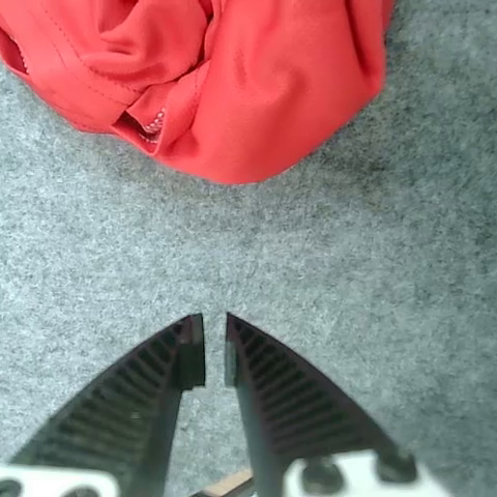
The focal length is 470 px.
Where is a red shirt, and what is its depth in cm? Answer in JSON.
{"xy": [212, 84], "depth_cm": 15.6}
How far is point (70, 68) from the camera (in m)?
0.166
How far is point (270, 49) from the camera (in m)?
0.141
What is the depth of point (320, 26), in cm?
13.3
